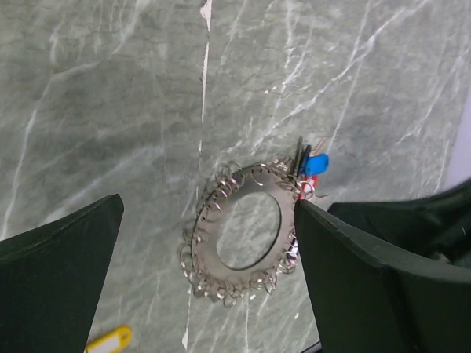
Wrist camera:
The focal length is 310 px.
Does the blue-tagged key at (315, 166) lie to the left of the claw here?
no
Looking at the picture, are the fingertips to the right or to the left of the yellow-tagged key at (114, 341)?
right
Direction in the image for moving the blue-tagged key at (315, 166) to the yellow-tagged key at (114, 341)? Answer up or down.
down
Can you tell me whether moving the gripper 3 inches forward would bring its fingertips beyond the blue-tagged key at (315, 166)?
no
